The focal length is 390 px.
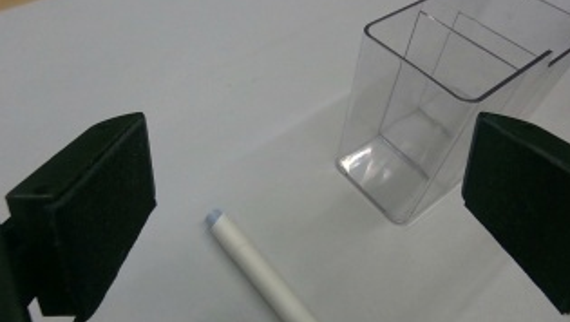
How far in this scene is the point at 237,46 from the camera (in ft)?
1.101

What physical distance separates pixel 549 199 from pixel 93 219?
8.8cm

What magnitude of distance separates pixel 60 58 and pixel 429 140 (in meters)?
0.299

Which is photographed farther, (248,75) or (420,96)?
(248,75)

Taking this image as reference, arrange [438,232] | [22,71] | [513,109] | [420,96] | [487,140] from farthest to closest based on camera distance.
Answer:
[22,71]
[438,232]
[513,109]
[420,96]
[487,140]

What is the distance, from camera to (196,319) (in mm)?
201

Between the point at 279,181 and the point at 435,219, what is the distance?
98mm

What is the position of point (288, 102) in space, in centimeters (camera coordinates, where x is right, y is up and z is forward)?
(0.3, 4.5, 29.6)

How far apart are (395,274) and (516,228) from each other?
141mm

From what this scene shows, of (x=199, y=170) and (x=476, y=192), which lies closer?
(x=476, y=192)

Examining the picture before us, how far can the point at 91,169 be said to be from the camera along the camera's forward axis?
0.239ft

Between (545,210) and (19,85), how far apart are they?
348 millimetres

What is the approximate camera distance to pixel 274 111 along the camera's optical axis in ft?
0.951

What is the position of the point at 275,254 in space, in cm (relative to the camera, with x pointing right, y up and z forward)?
(-0.5, -5.2, 22.3)

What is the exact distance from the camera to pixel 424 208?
238mm

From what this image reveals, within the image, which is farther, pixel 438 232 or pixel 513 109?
pixel 438 232

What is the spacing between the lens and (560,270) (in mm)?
76

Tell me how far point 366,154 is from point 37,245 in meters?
0.183

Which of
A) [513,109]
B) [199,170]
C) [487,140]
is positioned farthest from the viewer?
[199,170]

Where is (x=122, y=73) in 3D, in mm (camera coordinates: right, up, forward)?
(-131, 71, 312)

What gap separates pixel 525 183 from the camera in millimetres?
82

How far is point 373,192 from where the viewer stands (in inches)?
9.32

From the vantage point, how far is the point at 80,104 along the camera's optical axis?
0.290 meters
